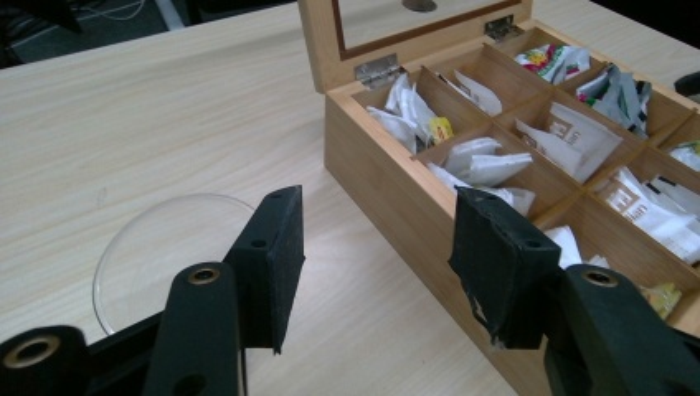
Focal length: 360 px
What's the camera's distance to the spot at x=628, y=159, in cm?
22.6 cm.

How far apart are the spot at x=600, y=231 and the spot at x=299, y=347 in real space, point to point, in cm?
18.6 cm.

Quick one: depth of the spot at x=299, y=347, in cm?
21.0 cm.

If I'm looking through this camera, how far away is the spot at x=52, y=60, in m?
0.373 m.

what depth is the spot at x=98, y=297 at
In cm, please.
21.9 cm.

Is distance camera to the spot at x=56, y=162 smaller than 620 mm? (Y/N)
Y.

